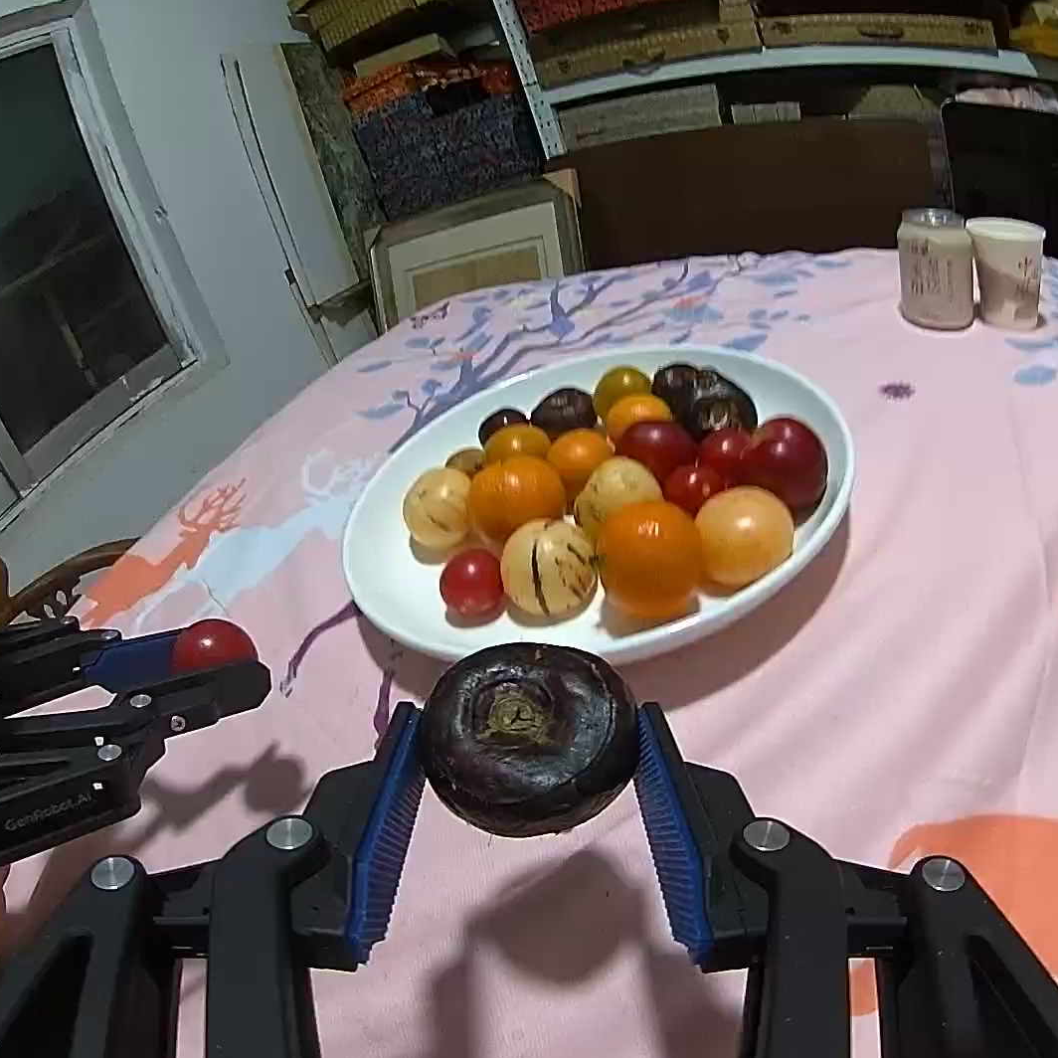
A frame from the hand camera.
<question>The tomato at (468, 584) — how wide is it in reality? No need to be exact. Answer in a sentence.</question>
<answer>The tomato at (468, 584) has a width of 0.03 m.</answer>
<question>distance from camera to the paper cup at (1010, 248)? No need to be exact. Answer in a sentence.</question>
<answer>The estimated depth of the paper cup at (1010, 248) from the camera is 0.31 m.</answer>
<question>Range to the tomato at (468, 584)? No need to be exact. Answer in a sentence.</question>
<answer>Looking through the camera, the tomato at (468, 584) is about 0.26 m away.</answer>
